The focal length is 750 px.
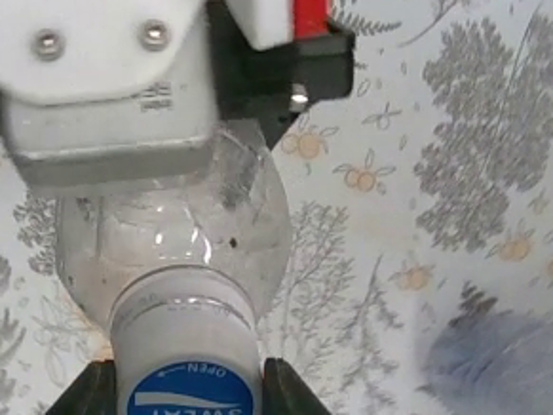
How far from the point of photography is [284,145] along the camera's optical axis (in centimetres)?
39.5

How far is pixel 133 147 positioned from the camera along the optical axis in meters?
0.14

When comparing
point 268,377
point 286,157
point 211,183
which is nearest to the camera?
point 268,377

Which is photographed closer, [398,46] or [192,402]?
[192,402]

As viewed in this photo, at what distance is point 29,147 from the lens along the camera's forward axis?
139 mm

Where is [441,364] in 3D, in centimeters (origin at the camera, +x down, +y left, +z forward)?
(8.7, -9.1, 41.7)

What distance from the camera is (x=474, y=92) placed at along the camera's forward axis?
0.41 m

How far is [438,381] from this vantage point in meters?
0.42

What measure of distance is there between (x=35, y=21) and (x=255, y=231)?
73mm

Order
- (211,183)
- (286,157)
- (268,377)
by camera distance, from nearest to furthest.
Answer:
1. (268,377)
2. (211,183)
3. (286,157)

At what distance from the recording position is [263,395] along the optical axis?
0.437 ft

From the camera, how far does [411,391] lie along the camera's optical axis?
41.9 centimetres

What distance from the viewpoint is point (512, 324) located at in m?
0.39

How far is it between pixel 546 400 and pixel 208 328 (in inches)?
8.86

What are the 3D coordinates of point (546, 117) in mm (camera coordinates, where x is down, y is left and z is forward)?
(-47, -143, 422)

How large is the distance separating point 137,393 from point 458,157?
0.32m

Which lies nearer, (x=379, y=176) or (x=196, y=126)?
(x=196, y=126)

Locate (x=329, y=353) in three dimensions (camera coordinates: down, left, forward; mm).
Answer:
(80, -29, 408)

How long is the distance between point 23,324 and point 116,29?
270 millimetres

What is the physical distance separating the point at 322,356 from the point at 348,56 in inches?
9.23

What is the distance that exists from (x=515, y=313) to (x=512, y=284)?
1.7 cm

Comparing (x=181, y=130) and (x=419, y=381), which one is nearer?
(x=181, y=130)

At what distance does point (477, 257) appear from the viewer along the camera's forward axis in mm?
420
